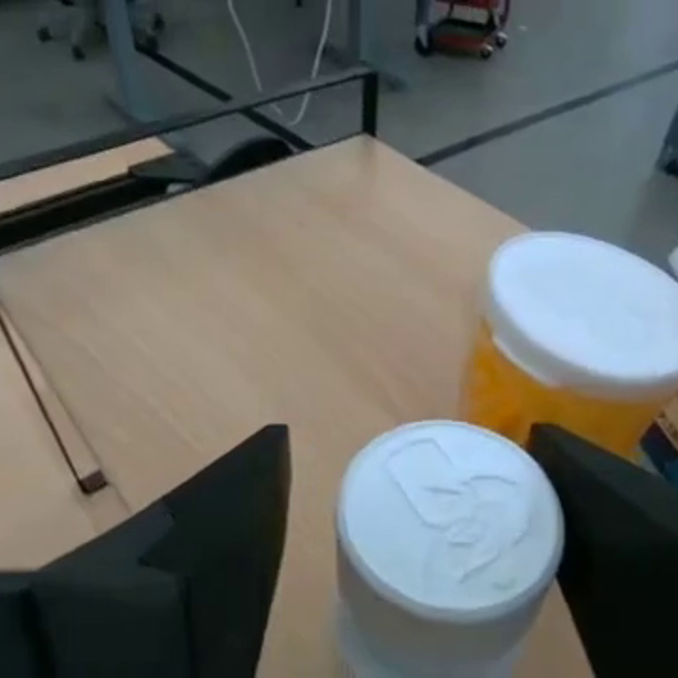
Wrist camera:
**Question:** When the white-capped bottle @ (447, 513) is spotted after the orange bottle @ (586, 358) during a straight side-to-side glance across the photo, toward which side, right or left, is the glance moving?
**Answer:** Left

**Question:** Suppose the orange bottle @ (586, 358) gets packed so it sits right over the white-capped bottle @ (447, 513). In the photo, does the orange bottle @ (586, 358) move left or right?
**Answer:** Left

